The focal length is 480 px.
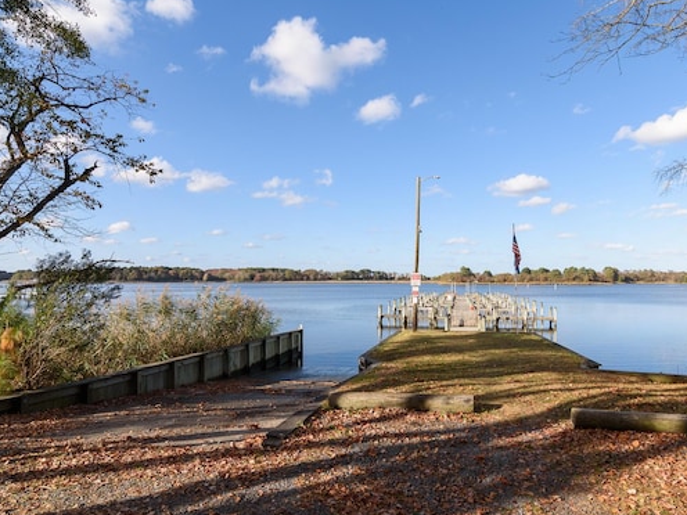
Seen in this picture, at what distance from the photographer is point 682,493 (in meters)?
3.95

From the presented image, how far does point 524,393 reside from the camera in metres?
8.16

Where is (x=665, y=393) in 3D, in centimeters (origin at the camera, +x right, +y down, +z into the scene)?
(563, 239, 802)

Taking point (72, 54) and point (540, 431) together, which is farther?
point (72, 54)

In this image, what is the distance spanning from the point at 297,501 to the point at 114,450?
2706 mm

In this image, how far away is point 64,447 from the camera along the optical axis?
5747mm

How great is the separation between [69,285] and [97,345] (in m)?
1.56

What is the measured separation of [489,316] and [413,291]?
45.2 feet

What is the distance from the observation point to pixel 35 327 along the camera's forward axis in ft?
33.3

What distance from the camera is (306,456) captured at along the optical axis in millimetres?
5234

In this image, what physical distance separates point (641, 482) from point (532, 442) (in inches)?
54.0

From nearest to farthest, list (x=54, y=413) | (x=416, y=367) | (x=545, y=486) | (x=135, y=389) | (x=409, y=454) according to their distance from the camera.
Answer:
(x=545, y=486)
(x=409, y=454)
(x=54, y=413)
(x=135, y=389)
(x=416, y=367)

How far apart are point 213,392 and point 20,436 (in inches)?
172

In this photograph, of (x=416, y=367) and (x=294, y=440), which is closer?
(x=294, y=440)

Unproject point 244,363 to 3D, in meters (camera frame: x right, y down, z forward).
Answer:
(-3.52, 3.83, 17.52)

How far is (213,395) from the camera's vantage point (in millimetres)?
9832

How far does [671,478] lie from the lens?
4267 mm

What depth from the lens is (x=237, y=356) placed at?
16792 millimetres

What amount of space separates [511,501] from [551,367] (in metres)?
8.62

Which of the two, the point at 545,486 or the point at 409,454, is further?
the point at 409,454

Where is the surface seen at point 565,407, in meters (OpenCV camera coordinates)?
(3.36, 2.27, 7.02)

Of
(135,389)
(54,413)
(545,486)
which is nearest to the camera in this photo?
(545,486)

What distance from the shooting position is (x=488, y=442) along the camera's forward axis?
5555 mm
